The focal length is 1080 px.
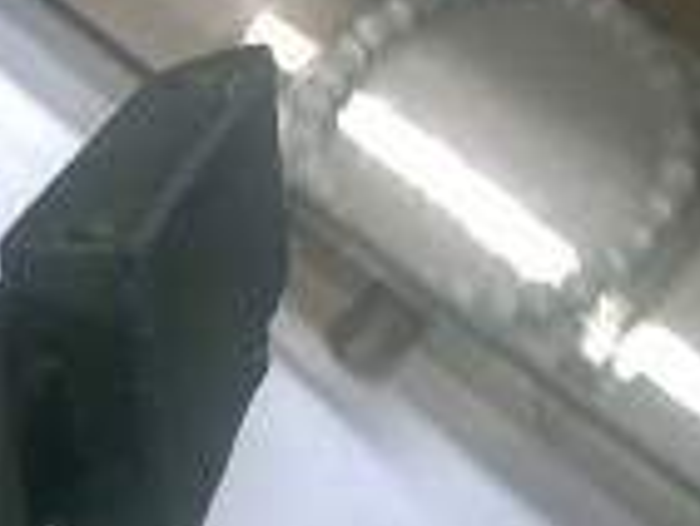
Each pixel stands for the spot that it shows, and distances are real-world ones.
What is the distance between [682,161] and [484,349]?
51 millimetres

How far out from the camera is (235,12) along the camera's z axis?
192 millimetres

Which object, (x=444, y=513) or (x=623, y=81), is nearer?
(x=444, y=513)

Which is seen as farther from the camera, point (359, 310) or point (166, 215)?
point (359, 310)

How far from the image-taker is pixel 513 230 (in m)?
0.163

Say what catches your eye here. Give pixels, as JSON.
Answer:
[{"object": "pale bead bracelet", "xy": [513, 131]}]

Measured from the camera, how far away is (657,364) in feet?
0.494

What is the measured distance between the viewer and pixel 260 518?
0.154 m

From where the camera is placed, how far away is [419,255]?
0.165 meters

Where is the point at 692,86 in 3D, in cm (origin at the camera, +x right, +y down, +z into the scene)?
(5.5, -2.8, 16.6)

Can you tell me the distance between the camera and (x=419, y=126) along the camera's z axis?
0.572 ft

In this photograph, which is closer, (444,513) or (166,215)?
(166,215)

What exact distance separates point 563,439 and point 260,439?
44 mm

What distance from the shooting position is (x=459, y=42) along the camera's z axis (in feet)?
0.590

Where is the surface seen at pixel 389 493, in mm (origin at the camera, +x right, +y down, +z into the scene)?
(6, 31, 152)

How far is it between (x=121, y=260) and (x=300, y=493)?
0.288 ft

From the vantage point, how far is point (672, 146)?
15.8 cm
